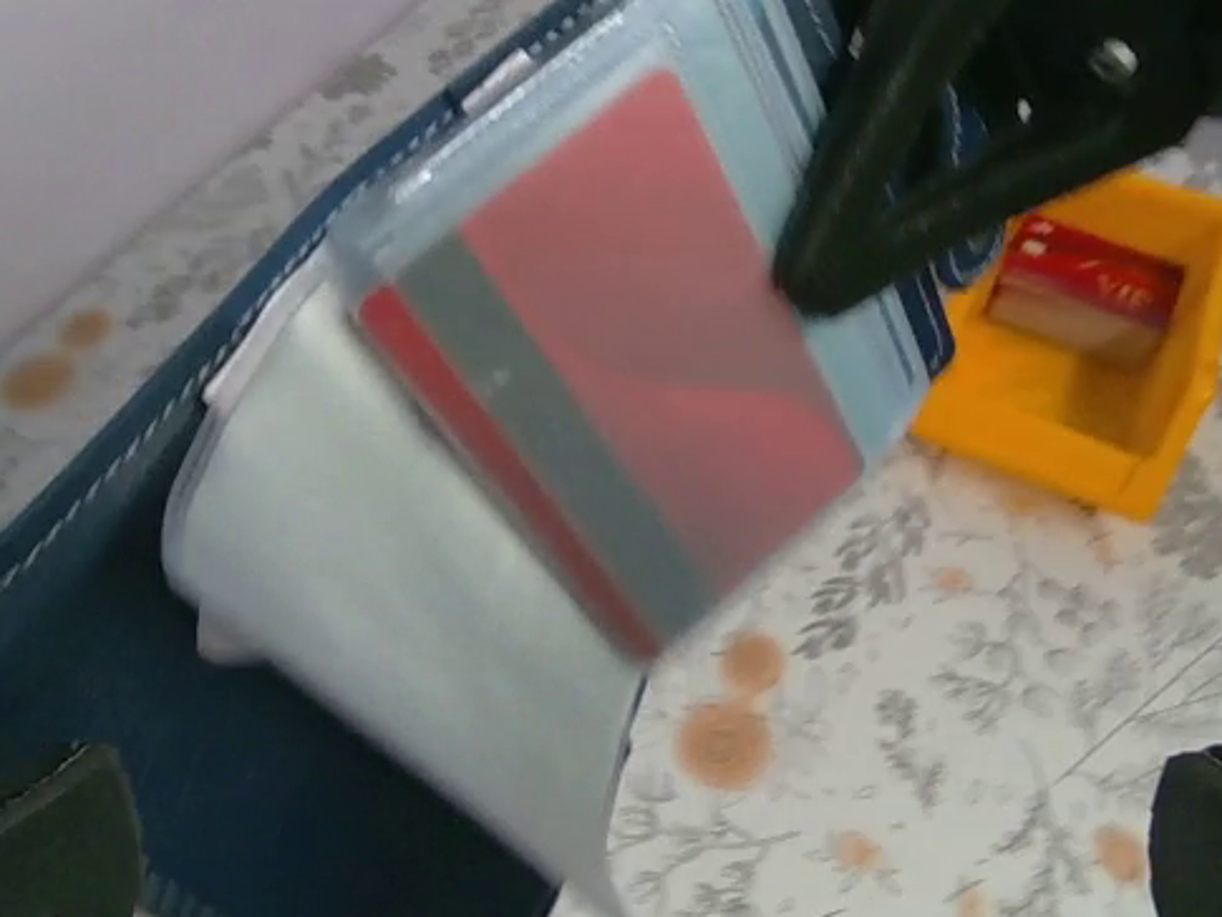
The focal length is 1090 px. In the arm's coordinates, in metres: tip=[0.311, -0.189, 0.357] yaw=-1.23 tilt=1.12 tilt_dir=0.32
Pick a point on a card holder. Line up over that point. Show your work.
Card holder: pixel (318, 867)
Going straight down, the gripper lands: below the image
Gap right in the image: about -0.042 m
Gap up in the image: about 0.012 m
Image right, in the arm's axes = (cos(yaw), sin(yaw)) = (cos(-1.23), sin(-1.23)) = (0.334, -0.942)
Image up, in the arm's axes = (-sin(yaw), cos(yaw)) = (0.942, 0.334)
Move = gap right * image right + gap up * image up = -0.042 * (0.334, -0.942) + 0.012 * (0.942, 0.334) = (-0.003, 0.044) m
New position = tip + move = (0.311, -0.189) + (-0.003, 0.044) = (0.308, -0.145) m
Length of the move = sqrt((-0.003)^2 + 0.044^2) = 0.044 m
Lined up already (within 0.02 m)? 0.044 >= 0.02, so no
